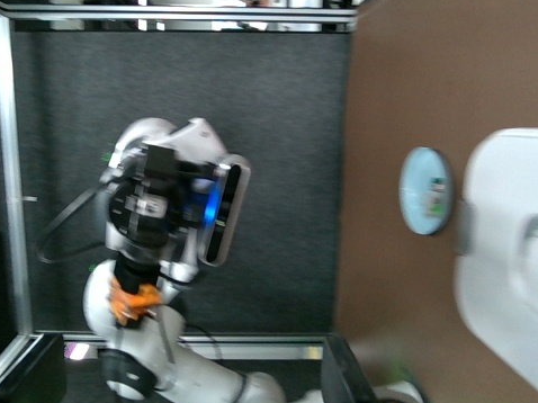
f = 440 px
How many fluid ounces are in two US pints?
32 fluid ounces

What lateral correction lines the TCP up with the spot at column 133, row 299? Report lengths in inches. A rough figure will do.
4in left

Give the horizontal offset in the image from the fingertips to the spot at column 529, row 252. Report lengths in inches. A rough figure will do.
12in right

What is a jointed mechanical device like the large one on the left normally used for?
It is normally used to pick up, move and handle objects automatically.

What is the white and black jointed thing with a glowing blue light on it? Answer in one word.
Robot

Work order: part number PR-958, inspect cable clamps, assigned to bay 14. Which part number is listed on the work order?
The part number listed is PR-958.

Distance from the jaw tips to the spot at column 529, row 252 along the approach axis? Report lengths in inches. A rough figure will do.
approximately 9in

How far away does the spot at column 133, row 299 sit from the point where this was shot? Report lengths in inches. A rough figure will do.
approximately 22in

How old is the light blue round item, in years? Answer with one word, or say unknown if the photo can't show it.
Unknown

